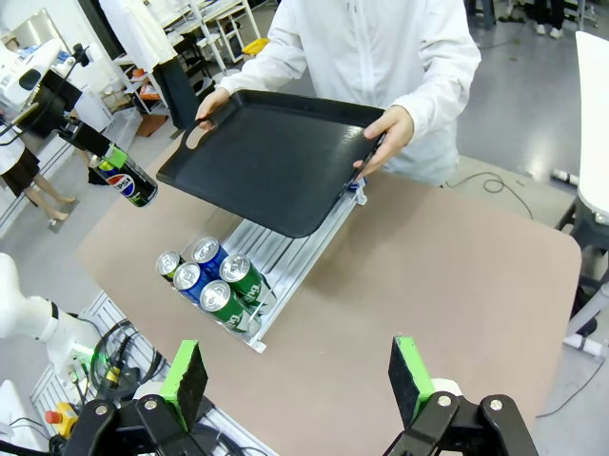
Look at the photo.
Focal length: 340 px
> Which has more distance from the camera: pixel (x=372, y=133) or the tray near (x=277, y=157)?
The tray near (x=277, y=157).
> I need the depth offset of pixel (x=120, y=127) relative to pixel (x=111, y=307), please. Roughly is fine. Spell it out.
Seventy-five inches.
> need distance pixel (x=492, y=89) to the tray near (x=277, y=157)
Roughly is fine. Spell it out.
Ninety-three inches.
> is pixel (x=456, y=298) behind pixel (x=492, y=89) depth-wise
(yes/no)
No.
